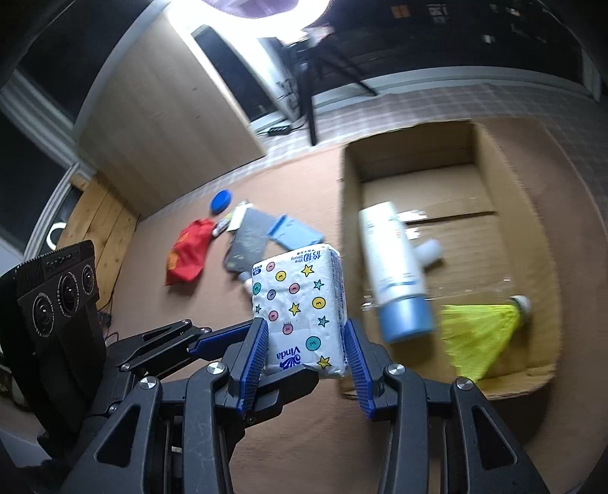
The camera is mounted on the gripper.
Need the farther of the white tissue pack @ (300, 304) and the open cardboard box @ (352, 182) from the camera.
I'd go with the open cardboard box.
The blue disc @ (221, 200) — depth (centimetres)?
Somewhere near 42.0 centimetres.
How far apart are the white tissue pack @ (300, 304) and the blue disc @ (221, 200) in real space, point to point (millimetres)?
Close to 368 millimetres.
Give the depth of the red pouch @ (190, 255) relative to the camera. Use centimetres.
Close to 35.2 centimetres.
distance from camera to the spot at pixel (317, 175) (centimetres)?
That's 33.6 centimetres.
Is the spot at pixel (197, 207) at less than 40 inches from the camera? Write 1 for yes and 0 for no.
1
